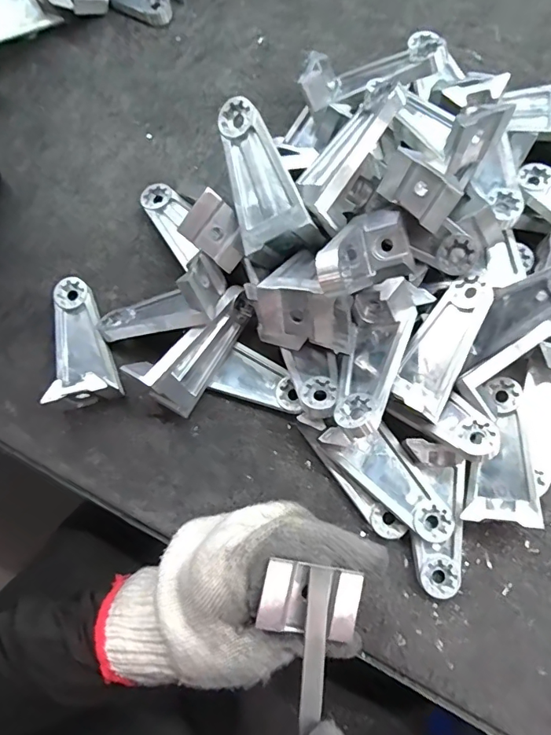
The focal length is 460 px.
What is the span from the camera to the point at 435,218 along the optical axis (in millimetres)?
272

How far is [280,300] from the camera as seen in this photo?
26.2 cm

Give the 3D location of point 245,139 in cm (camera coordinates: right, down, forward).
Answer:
(-1.8, -13.9, 28.8)

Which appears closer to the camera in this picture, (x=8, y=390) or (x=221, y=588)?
(x=221, y=588)

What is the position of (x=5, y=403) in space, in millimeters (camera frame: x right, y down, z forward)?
(-193, 26, 329)

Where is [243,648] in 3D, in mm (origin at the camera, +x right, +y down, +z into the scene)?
(-16, 136, 218)

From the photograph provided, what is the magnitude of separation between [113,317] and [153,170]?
0.129 m

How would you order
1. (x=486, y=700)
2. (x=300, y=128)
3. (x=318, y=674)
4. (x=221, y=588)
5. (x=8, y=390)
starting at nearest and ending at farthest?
(x=318, y=674) < (x=221, y=588) < (x=486, y=700) < (x=8, y=390) < (x=300, y=128)

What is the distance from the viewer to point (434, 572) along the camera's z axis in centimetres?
28.3

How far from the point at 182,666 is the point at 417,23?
1.633 feet

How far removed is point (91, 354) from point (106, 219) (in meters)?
0.114

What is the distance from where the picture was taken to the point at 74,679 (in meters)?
0.242

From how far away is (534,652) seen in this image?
27.3cm

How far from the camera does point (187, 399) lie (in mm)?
305

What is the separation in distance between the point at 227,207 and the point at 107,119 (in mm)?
183

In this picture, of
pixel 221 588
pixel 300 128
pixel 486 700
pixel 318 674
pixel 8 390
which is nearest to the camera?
pixel 318 674

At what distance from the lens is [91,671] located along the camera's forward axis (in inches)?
9.60

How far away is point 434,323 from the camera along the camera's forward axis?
298 mm

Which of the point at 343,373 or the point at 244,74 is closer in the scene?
the point at 343,373

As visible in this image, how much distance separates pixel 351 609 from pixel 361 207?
238 mm

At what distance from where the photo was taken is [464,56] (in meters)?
0.392

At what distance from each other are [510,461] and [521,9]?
37.9 centimetres

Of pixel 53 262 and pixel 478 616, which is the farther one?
pixel 53 262
